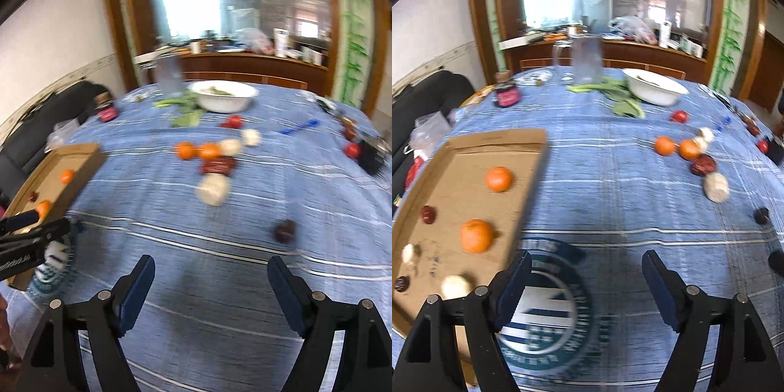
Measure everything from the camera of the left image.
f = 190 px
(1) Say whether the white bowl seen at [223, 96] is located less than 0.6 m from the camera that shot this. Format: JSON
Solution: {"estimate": true}
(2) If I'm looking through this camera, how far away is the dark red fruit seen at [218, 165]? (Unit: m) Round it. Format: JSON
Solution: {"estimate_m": 0.24}
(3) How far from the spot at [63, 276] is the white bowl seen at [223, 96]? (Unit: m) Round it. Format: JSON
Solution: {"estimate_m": 0.41}
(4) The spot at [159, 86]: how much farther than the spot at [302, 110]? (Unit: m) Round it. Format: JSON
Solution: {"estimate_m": 0.08}
